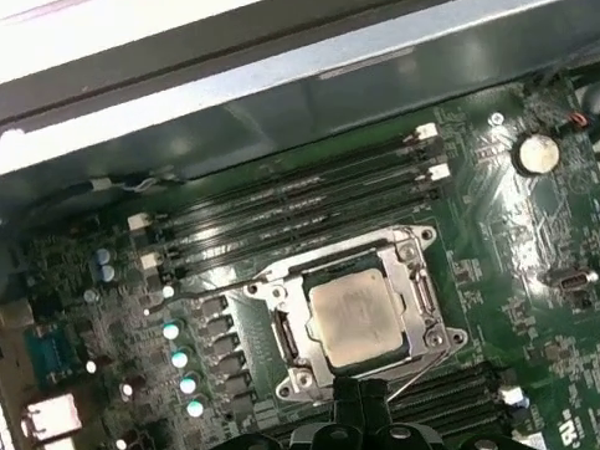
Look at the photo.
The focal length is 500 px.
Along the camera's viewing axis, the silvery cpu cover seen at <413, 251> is 10in out.
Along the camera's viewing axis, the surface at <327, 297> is 10in out.
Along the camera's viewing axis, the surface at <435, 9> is 4in out.
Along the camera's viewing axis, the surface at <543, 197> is 10in out.
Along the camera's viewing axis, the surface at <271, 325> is 10in out.
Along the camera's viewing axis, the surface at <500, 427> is 10in out.
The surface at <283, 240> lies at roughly 10in from the camera.
